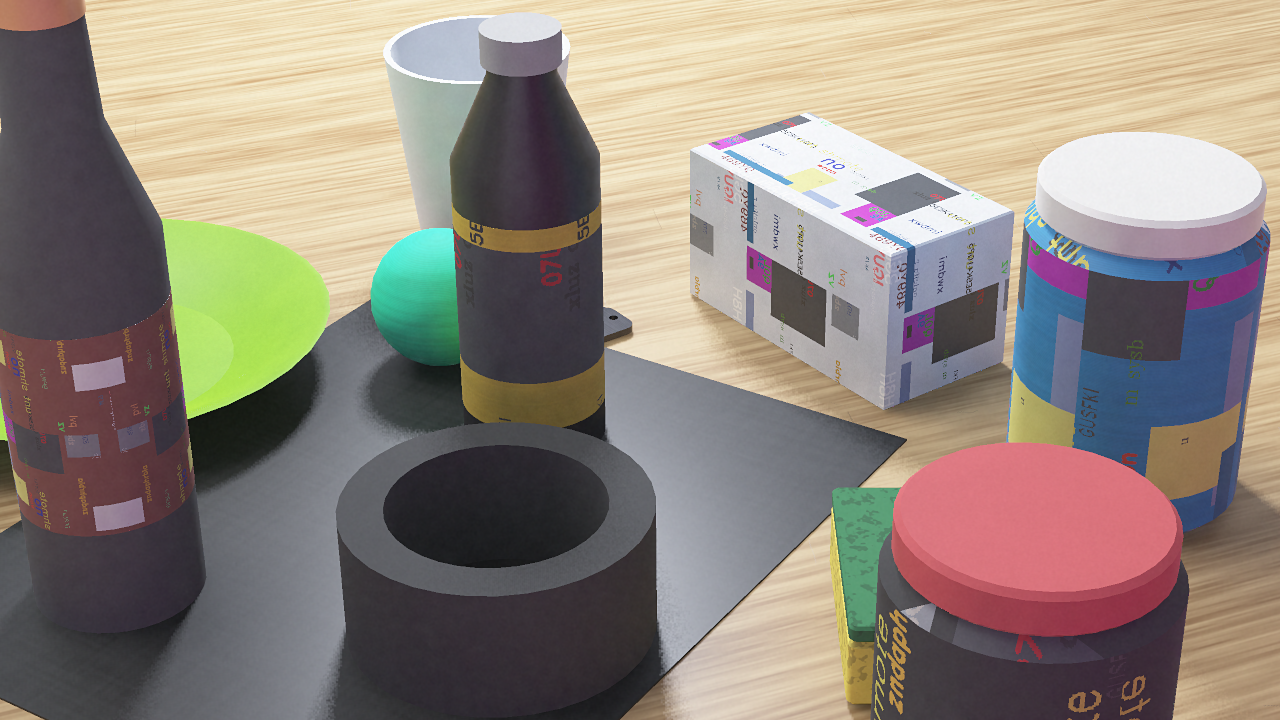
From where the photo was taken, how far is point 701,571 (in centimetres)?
81.1

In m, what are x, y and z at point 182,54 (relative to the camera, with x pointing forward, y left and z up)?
(1.255, 0.253, 0.169)

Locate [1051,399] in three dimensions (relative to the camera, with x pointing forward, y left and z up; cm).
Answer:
(80.9, -14.7, -1.4)

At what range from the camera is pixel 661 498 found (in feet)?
2.799

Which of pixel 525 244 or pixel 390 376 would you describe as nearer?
pixel 525 244

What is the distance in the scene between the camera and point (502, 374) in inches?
33.77

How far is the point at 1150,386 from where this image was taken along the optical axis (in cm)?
78.8

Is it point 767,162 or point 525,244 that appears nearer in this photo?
point 525,244

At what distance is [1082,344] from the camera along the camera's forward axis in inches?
31.08

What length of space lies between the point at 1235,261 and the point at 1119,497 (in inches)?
6.06

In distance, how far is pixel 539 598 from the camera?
719 mm

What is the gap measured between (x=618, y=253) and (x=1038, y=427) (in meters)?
0.275

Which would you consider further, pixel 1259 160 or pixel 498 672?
pixel 1259 160

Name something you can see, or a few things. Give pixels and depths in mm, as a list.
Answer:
- bottle [528,238]: 828 mm

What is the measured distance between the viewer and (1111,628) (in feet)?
2.050

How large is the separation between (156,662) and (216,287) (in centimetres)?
25.8

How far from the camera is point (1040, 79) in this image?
3.974 feet

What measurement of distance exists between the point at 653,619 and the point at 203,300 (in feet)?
1.011
